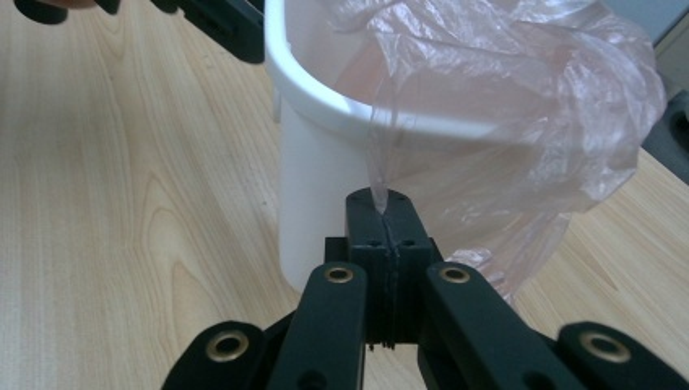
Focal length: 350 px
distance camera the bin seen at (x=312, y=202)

140 millimetres.

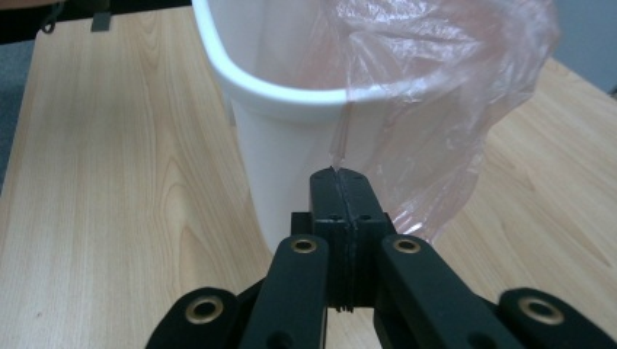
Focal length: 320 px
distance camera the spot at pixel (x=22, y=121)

296 millimetres.

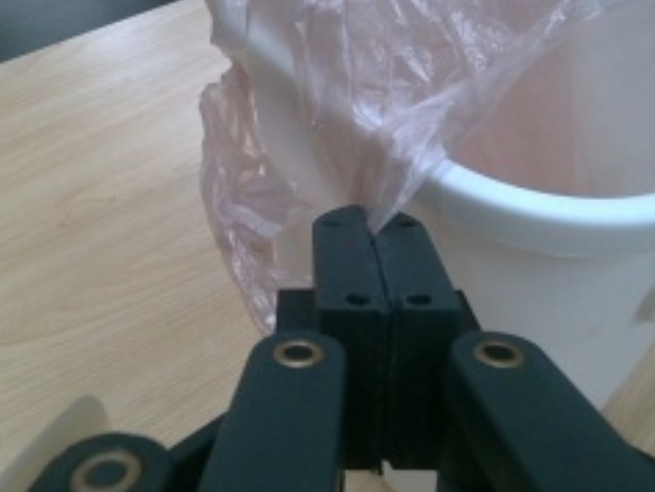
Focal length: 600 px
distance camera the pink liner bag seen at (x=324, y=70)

116 millimetres.

